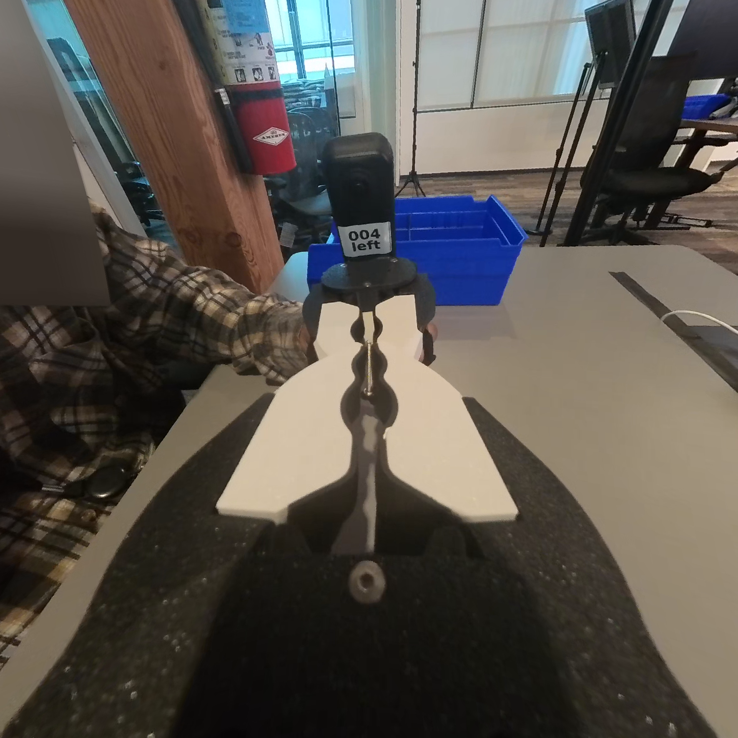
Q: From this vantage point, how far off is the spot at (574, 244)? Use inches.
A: I'd estimate 44.3in.
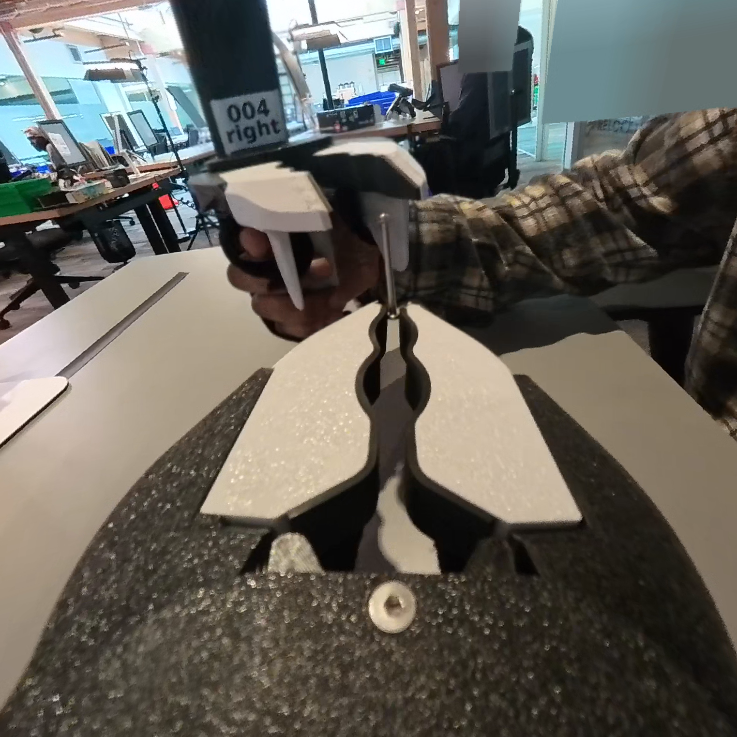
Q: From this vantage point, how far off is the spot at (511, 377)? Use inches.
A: I'd estimate 3.6in.
